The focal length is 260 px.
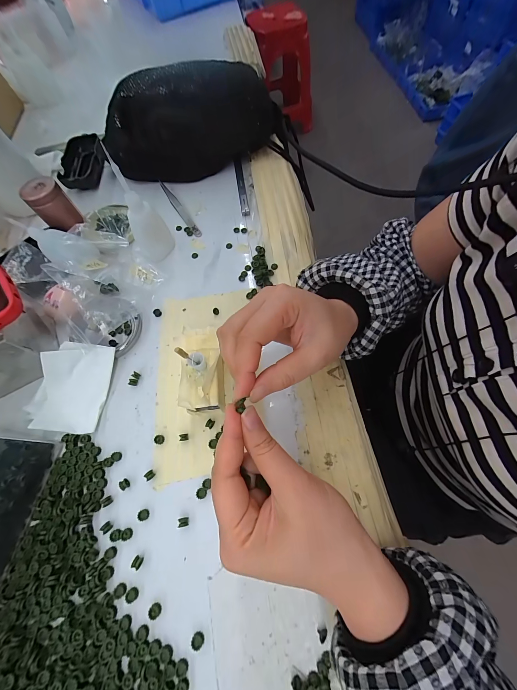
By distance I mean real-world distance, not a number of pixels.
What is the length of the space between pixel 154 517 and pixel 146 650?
3.27 inches

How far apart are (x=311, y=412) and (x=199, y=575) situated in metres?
0.16

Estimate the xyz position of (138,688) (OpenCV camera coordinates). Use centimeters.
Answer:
(-8.4, 24.1, 18.2)

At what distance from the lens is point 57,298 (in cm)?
30.1

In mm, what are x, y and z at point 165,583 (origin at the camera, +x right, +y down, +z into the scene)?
(-75, 192, 209)

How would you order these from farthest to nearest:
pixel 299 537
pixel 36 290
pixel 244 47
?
pixel 244 47 > pixel 36 290 > pixel 299 537

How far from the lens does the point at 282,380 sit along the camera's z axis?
179 mm

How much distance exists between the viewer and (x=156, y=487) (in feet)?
0.77

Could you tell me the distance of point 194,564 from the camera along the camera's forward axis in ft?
0.70

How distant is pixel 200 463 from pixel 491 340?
0.26m

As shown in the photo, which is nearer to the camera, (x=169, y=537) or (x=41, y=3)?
(x=169, y=537)

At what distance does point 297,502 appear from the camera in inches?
5.74

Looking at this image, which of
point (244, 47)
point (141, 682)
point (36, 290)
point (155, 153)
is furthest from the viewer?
point (244, 47)

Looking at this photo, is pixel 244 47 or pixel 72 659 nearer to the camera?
pixel 72 659

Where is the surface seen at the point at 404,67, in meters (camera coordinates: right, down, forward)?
(1.044, -1.985, 1.860)

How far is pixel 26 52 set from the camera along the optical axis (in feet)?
1.60

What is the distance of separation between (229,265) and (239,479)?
0.844 ft

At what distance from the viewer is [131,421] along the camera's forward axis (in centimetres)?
26.3

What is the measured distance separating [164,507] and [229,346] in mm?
164

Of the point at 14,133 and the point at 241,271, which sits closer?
the point at 241,271

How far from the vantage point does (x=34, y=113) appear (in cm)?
51.8

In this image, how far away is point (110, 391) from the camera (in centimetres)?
27.3

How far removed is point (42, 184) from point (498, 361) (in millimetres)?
512
